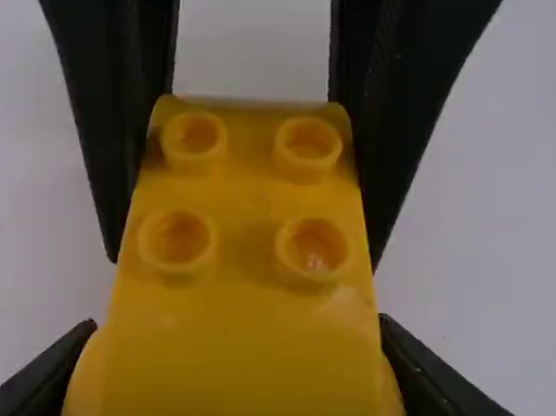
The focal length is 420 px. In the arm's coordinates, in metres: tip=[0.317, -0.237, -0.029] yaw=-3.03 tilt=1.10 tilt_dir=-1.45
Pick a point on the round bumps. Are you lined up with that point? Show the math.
Round bumps: pixel (311, 244)
Where the gripper would land if lowered straight down: (233, 340)
Offset right in the picture ≈ 0.012 m
Offset up in the picture ≈ -0.001 m
Picture right, in the arm's axes = (cos(yaw), sin(yaw)) = (cos(-3.03), sin(-3.03)) = (-0.994, -0.111)
Picture up, in the arm's axes = (-sin(yaw), cos(yaw)) = (0.111, -0.994)
Move = offset right × picture right + offset up × picture up = 0.012 × (-0.994, -0.111) + (-0.001) × (0.111, -0.994) = (-0.012, 0.000) m
Target = tip + move = (0.317, -0.237) + (-0.012, 0.000) = (0.305, -0.237) m
Distance to move = √((-0.012)² + 0.000²) = 0.012 m
Lined up (within 0.02 m)? 0.012 < 0.02, so yes
